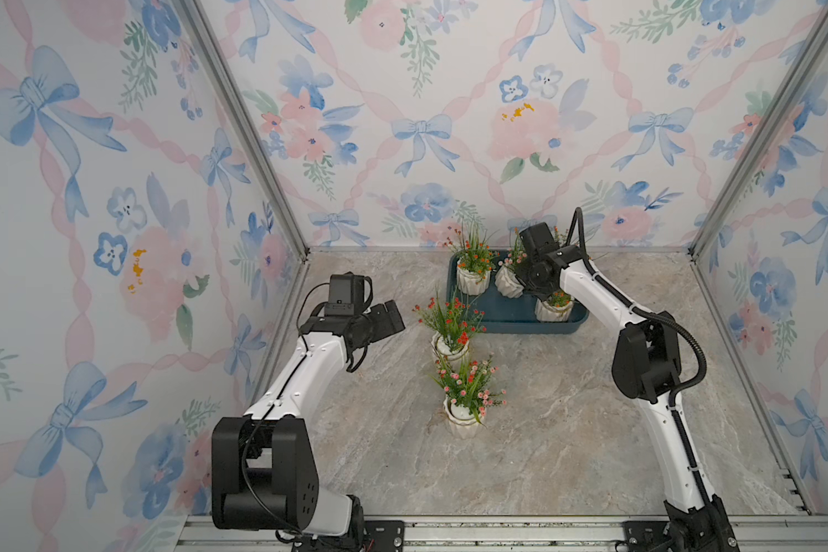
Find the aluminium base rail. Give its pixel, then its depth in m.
(787, 544), 0.777 m
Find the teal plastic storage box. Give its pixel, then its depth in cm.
(494, 283), 109.6 cm
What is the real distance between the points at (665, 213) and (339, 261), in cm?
94.8
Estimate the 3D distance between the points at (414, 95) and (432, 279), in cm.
47.0
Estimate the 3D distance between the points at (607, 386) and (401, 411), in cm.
47.9
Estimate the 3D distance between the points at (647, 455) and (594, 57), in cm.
84.0
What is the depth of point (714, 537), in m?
0.653
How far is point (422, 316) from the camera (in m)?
0.936
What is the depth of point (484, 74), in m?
0.895
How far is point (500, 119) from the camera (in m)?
0.965
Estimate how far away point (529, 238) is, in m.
0.869
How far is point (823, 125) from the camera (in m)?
0.821
